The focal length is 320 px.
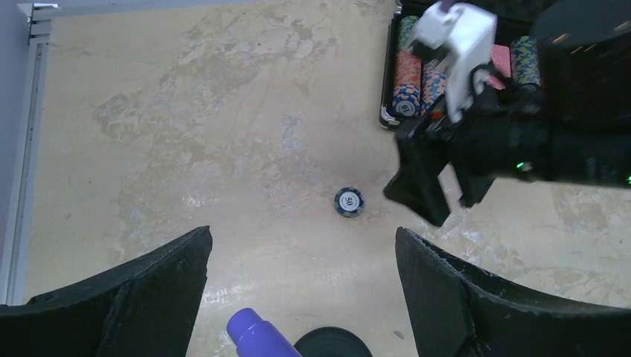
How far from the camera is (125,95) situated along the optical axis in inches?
18.62

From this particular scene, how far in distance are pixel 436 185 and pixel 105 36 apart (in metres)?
0.555

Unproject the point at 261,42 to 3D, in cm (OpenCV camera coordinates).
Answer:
(-9.7, -22.9, 52.4)

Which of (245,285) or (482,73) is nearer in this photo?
(482,73)

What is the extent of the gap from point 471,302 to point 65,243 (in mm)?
482

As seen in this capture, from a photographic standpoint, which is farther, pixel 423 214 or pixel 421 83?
pixel 421 83

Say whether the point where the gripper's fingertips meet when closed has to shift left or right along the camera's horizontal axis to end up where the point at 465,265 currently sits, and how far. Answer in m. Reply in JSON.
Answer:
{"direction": "right", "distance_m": 0.053}

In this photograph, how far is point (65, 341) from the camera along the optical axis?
61 mm

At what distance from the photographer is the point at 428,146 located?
0.245m

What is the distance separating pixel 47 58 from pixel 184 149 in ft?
0.902

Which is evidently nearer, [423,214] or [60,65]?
[423,214]

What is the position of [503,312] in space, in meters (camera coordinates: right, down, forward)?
(0.037, 0.026, 0.064)

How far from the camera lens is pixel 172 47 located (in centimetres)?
50.9

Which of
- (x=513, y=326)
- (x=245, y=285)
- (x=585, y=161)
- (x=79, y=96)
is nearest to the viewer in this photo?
(x=513, y=326)

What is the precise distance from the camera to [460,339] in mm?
82

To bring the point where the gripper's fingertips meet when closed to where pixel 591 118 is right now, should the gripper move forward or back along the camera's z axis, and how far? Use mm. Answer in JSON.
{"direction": "forward", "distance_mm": 24}

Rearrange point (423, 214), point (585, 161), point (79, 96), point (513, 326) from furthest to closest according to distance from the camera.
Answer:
point (79, 96)
point (423, 214)
point (585, 161)
point (513, 326)

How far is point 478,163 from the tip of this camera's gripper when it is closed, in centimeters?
16.6

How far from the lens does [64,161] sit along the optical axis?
432 mm

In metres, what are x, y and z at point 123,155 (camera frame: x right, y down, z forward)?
(-0.274, -0.036, 0.441)

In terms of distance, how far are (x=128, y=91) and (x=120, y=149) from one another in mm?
96

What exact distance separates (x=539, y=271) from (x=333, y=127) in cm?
34.7

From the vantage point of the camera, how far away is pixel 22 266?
0.385 metres

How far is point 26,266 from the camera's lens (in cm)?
38.5

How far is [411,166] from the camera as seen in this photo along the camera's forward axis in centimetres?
25.4

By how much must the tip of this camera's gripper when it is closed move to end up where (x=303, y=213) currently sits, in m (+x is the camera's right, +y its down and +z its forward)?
(-0.014, 0.019, 0.284)

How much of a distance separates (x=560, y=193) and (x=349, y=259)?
0.334 m
